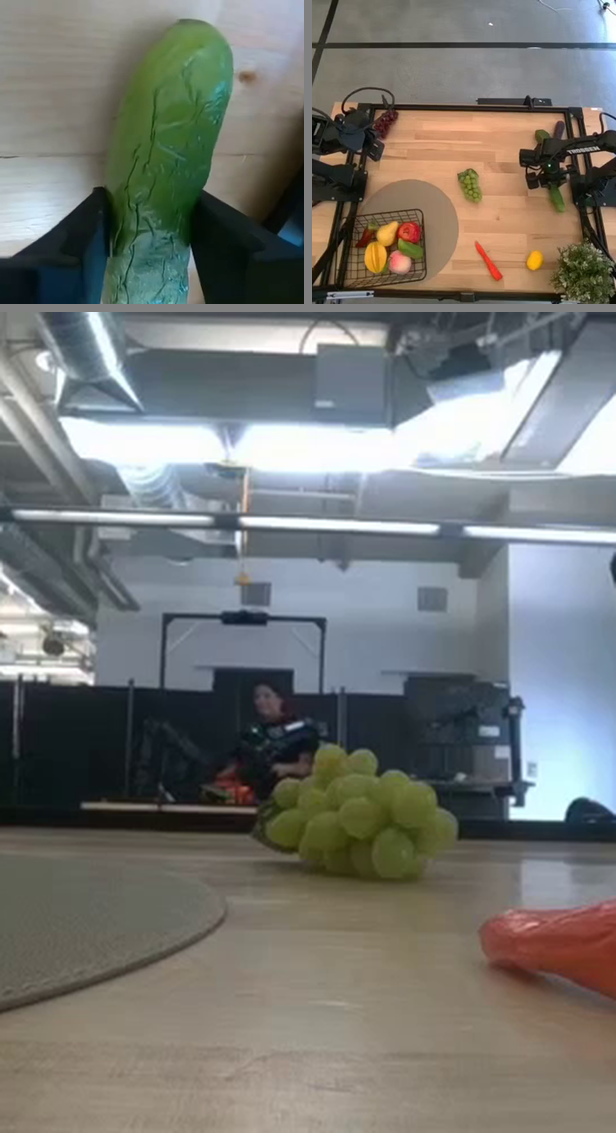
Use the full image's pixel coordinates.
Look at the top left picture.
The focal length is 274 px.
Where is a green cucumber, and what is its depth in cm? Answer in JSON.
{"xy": [165, 145], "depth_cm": 7.9}
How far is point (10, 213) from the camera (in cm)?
11.4
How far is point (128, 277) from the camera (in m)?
0.093
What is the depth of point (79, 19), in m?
0.079
